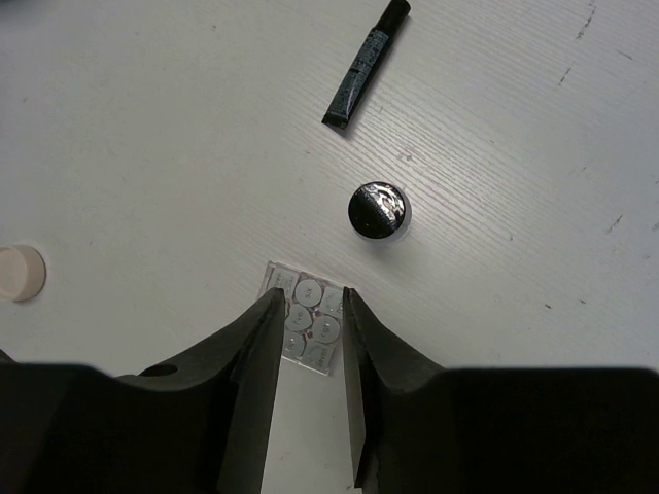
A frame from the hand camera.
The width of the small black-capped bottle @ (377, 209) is 3.1cm.
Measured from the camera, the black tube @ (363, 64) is 27.9cm away.
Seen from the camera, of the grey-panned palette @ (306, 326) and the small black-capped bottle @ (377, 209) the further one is the grey-panned palette.
